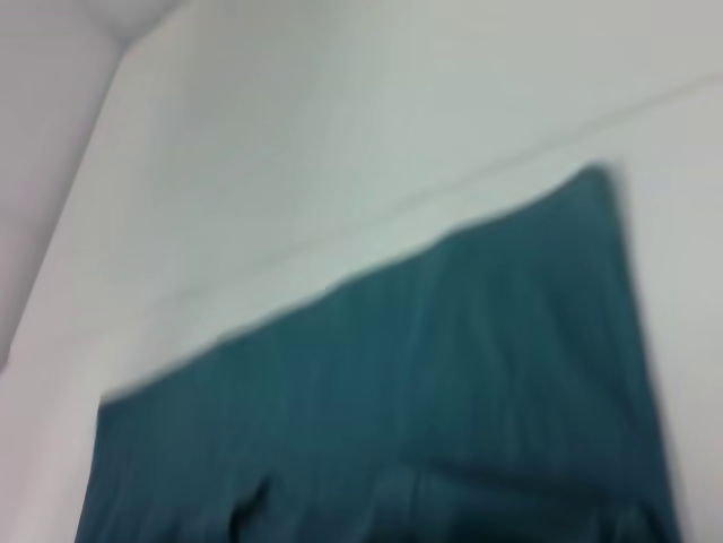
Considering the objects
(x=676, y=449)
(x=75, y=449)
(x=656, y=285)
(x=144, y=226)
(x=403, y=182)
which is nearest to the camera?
(x=676, y=449)

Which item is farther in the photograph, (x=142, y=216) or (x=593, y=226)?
(x=142, y=216)

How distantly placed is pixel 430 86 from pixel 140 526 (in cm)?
43.2

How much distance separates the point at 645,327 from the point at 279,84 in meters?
0.547

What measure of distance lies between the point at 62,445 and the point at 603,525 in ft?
1.934

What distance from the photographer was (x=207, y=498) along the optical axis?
521 mm

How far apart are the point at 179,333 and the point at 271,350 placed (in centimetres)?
15.9

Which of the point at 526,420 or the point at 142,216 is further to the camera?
the point at 142,216

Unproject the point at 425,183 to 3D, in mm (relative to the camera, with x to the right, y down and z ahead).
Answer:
(44, -69, 525)

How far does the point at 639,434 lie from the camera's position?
12.96 inches

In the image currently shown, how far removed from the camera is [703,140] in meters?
0.381

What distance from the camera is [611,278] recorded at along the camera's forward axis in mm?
378

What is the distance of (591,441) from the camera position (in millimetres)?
342

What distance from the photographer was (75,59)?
3.903 feet

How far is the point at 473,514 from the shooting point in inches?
14.36

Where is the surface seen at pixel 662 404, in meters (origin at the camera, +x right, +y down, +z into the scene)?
(0.140, 0.062, 0.330)

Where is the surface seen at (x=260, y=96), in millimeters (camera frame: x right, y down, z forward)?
(-125, -206, 800)

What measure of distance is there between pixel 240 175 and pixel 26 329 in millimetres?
435

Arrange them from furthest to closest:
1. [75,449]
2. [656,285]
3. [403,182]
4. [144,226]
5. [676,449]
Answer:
[144,226] → [75,449] → [403,182] → [656,285] → [676,449]

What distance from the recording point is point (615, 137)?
0.424 m

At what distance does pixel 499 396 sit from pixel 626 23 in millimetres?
266

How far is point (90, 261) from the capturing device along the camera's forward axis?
913 millimetres

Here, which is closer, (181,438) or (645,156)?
(645,156)
